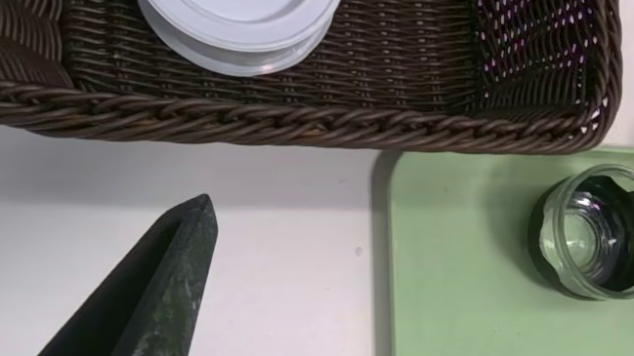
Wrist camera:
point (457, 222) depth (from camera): 36.5 cm.
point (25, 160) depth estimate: 33.6 cm.
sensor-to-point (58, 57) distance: 33.5 cm.
